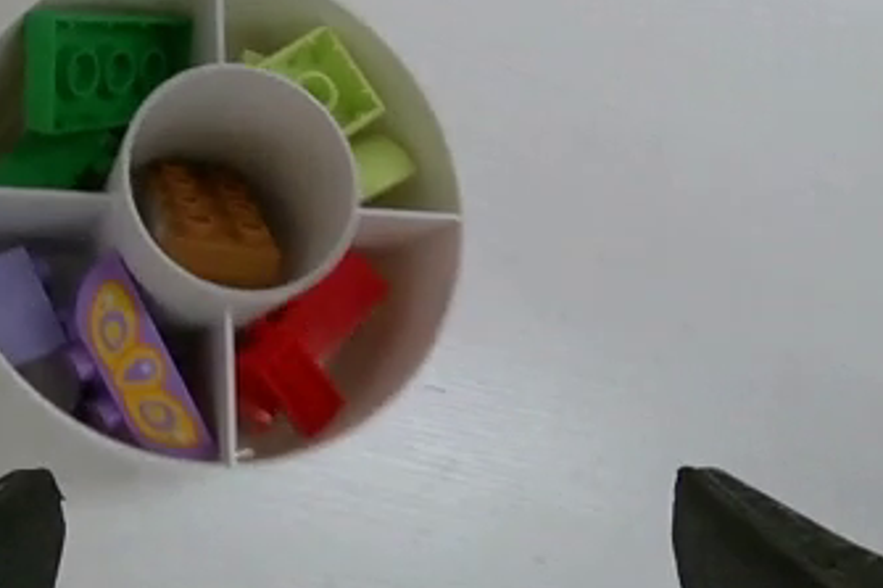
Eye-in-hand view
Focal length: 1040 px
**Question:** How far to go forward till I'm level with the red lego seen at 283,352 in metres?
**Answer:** Around 0.118 metres.

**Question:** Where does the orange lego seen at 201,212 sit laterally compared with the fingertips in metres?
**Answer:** 0.050 metres left.

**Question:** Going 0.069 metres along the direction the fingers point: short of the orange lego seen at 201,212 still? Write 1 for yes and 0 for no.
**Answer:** 1

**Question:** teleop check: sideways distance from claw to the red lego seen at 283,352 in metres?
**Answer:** 0.029 metres left.

